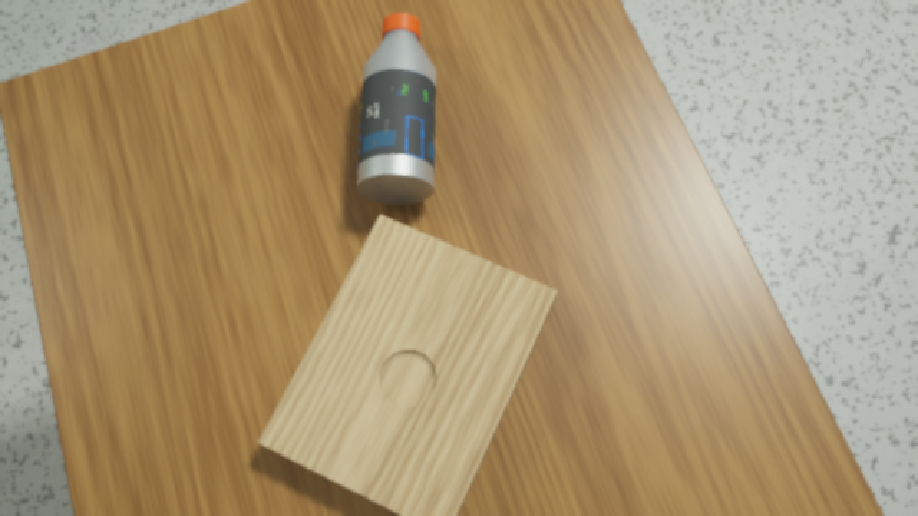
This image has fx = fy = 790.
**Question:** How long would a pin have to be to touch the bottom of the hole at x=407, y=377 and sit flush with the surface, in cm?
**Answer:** 0.4

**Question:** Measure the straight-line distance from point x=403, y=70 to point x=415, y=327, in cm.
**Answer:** 18.8

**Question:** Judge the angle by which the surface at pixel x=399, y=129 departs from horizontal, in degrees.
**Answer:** 11

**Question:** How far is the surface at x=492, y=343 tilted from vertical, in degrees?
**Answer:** 90

